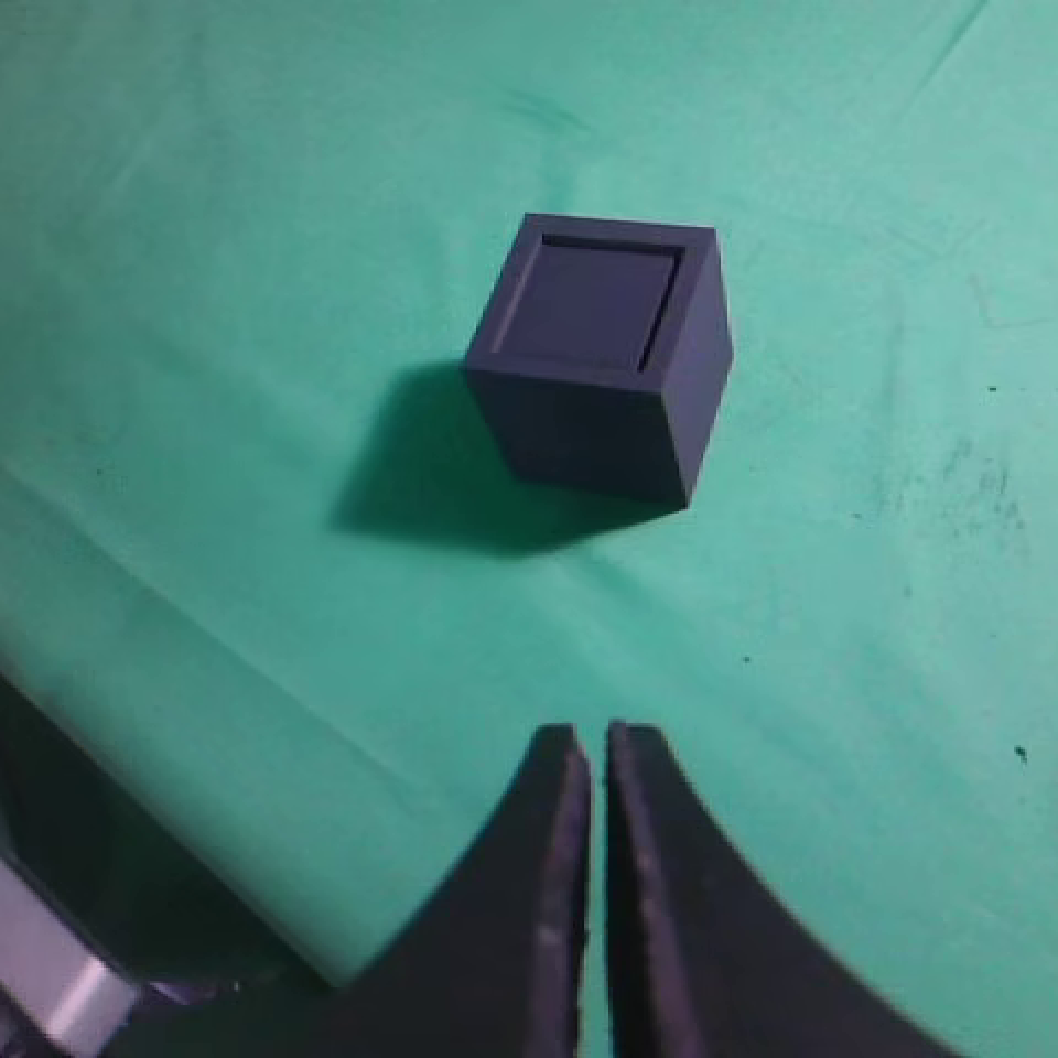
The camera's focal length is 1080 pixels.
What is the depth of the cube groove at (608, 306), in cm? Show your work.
Actual size ~ 5.5 cm
Edge pixels: (523, 295), (659, 313)
Size in the image = sqrt((659 - 523)**2 + (313 - 295)**2) = 137 px
Depth = focal length * actual size / size in the image = 1080 * 5.5 / 137 = 43.4 cm
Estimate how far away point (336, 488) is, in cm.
49.1
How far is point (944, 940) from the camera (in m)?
0.35
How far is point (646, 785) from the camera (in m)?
0.10
